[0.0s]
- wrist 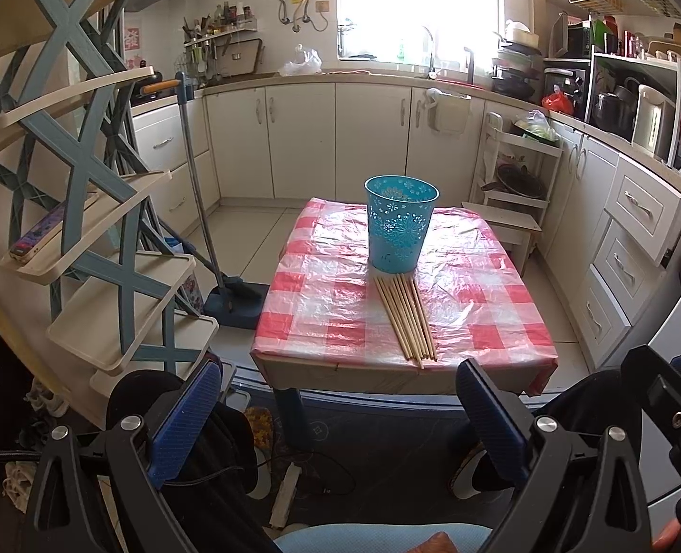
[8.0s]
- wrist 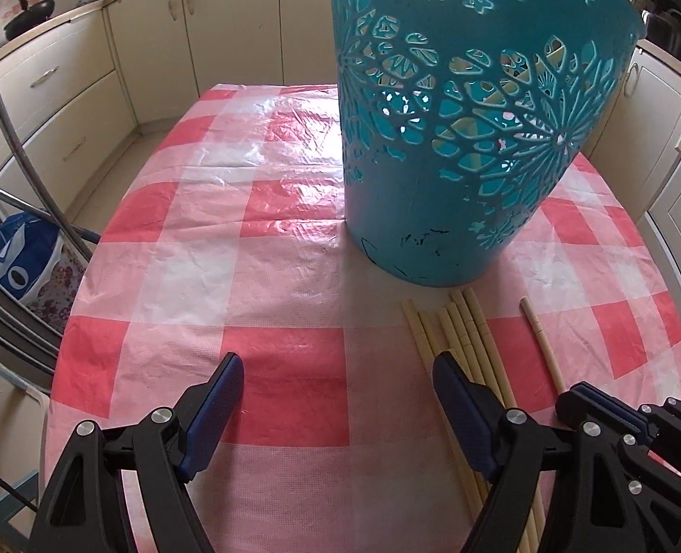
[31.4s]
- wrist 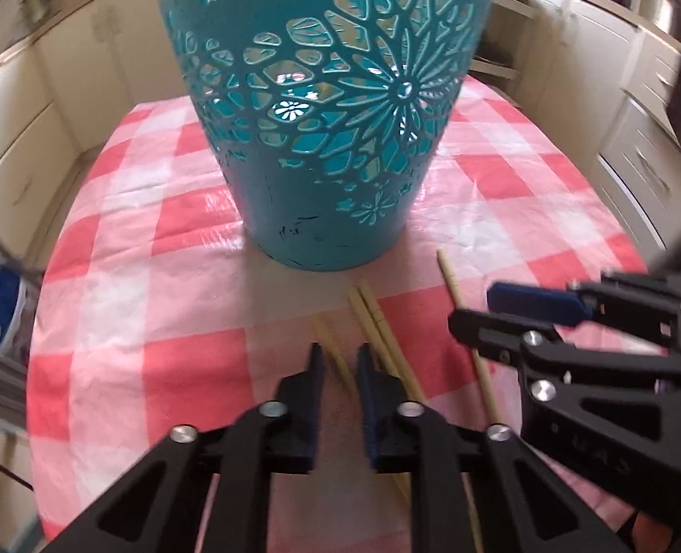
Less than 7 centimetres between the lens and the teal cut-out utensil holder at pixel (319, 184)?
no

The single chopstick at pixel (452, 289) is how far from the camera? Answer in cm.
approx. 15.1 centimetres

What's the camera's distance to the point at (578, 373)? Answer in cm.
approx. 6.3 centimetres

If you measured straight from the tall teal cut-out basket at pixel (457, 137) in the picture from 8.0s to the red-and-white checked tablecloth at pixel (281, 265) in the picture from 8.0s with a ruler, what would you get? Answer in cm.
approx. 10.8 centimetres

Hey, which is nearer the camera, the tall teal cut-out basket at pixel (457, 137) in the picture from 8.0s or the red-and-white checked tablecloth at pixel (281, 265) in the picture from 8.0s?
the tall teal cut-out basket

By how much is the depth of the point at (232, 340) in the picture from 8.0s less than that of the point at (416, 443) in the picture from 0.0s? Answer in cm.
54.8 centimetres

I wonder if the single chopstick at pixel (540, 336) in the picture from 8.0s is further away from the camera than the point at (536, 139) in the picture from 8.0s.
yes

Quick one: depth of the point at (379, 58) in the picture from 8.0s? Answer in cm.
approx. 7.1 centimetres

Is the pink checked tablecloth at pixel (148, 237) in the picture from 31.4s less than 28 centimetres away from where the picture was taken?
yes

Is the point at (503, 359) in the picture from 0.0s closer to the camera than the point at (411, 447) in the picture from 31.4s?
no

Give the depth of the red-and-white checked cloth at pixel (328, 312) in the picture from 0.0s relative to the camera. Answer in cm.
approx. 47.6 centimetres

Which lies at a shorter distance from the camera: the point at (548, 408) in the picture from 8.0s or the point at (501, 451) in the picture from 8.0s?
the point at (501, 451) in the picture from 8.0s

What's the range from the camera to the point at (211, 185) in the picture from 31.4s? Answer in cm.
approx. 18.9 centimetres

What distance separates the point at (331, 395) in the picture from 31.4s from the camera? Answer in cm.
approx. 12.2 centimetres

